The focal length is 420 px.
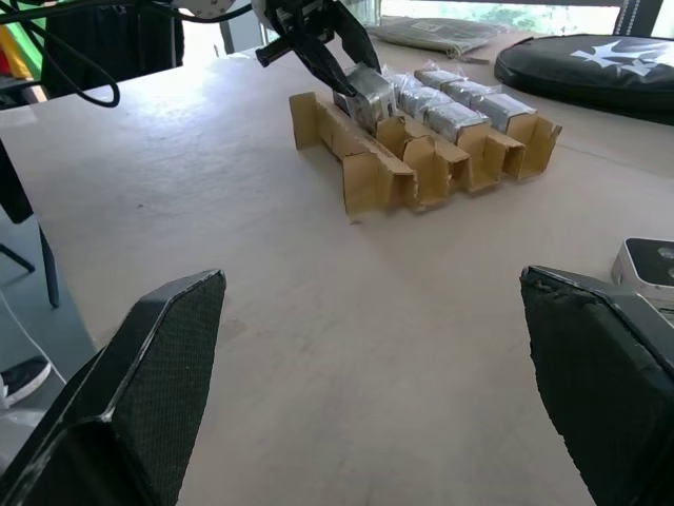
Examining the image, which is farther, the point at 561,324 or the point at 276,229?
the point at 276,229

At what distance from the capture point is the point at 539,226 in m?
0.26

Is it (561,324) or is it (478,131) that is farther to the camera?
(478,131)

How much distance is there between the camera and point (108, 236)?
0.31 meters

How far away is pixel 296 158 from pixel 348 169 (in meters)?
0.11

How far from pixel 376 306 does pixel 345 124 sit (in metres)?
0.18

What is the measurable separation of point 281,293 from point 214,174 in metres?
0.18

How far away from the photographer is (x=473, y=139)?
0.30 m

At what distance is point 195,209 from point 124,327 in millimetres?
272

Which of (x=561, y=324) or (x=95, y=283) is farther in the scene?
(x=95, y=283)

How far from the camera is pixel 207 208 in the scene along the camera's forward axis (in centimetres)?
32.6

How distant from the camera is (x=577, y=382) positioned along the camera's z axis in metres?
0.07

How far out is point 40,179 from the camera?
0.40 m

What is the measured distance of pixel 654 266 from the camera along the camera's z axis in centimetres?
21.0

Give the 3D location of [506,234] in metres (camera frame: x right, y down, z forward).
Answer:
(0.109, -0.010, 0.260)

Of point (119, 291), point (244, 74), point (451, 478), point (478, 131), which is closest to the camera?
point (451, 478)

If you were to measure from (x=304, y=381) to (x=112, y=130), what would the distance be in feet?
1.43

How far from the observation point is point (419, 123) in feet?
1.12

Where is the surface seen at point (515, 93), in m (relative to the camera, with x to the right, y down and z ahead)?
(0.205, -0.176, 0.461)

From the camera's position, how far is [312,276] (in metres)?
0.25

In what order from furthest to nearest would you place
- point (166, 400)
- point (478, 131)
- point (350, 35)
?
point (350, 35) → point (478, 131) → point (166, 400)

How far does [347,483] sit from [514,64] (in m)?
0.48

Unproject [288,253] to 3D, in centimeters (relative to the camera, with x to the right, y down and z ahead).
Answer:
(-2.9, 0.1, 26.9)
